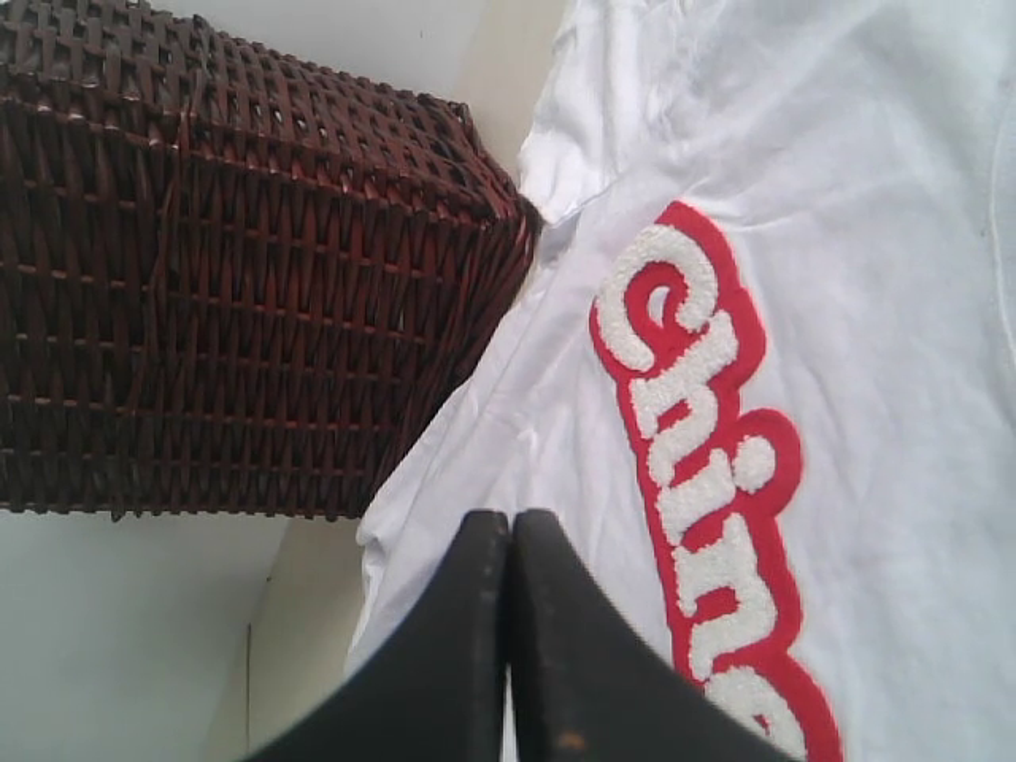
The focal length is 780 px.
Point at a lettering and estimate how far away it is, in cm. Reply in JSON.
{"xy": [707, 461], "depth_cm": 30.3}
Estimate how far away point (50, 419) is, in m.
0.46
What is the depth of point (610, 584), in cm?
34.4
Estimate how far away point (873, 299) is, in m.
0.25
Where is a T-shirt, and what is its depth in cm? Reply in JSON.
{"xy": [889, 238], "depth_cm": 24.6}
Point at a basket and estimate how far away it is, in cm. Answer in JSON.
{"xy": [207, 270], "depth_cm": 43.6}
